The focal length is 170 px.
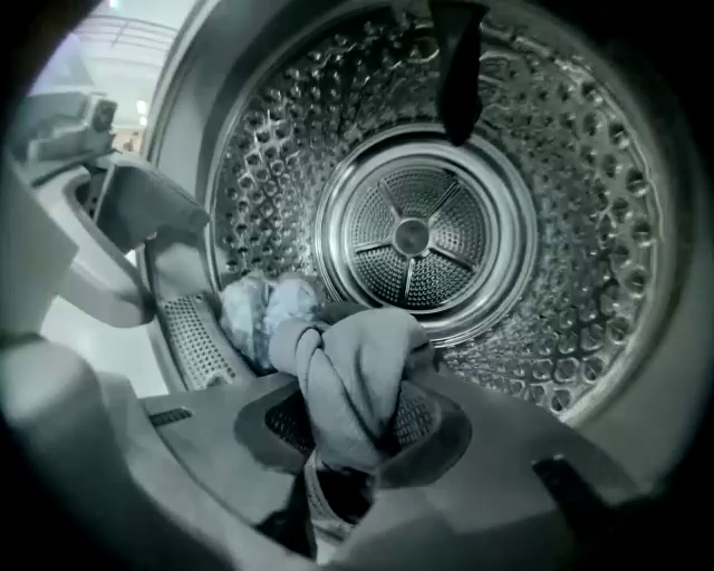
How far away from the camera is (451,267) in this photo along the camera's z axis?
392mm

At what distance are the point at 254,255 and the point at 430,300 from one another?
17.45 inches

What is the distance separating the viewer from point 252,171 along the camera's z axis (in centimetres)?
26.7

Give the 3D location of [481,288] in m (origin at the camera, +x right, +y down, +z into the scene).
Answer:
(0.303, 0.015, 0.356)

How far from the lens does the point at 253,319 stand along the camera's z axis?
0.679 ft

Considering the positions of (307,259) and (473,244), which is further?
(307,259)

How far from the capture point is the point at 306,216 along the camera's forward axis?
1.524 ft

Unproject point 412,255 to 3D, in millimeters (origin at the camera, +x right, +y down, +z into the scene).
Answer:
(148, -70, 435)

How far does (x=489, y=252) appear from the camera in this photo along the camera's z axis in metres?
0.338

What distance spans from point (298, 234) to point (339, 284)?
0.640 feet

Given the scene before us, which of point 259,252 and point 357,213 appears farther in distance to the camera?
point 357,213

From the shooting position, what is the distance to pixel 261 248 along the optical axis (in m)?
0.354

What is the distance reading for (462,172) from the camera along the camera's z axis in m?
0.323

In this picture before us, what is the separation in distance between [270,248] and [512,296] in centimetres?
57.7

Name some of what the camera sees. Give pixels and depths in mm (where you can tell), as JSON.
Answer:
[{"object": "blue-and-white cloth", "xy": [258, 310], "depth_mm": 222}, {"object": "perforated grille", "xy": [199, 341]}, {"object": "drum", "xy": [537, 167]}, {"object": "bunched grey garment", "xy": [355, 375]}]

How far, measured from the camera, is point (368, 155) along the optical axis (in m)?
0.398

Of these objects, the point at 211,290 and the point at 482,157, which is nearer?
the point at 211,290

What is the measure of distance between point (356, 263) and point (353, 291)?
0.088 meters
